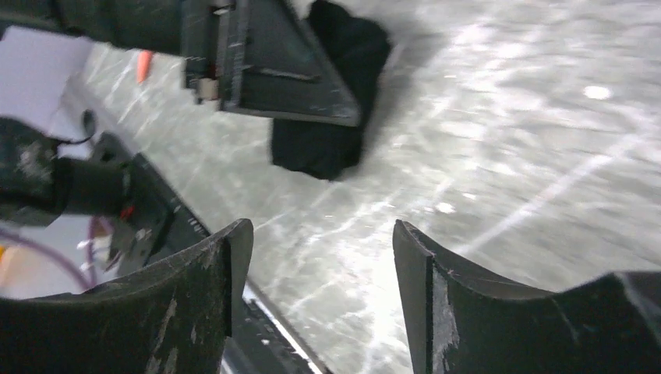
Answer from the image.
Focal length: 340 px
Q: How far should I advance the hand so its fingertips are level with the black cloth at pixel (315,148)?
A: 3.2 in
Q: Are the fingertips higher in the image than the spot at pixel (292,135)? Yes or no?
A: no
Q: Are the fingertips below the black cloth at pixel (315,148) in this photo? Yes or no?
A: yes
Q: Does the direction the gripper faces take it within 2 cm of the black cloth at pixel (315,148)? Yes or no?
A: no
